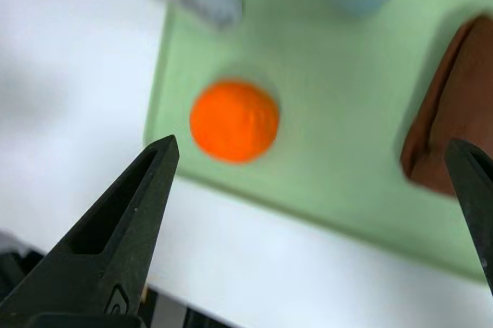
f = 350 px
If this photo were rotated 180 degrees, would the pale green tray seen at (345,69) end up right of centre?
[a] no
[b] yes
a
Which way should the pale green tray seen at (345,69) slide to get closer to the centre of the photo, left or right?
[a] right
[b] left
b
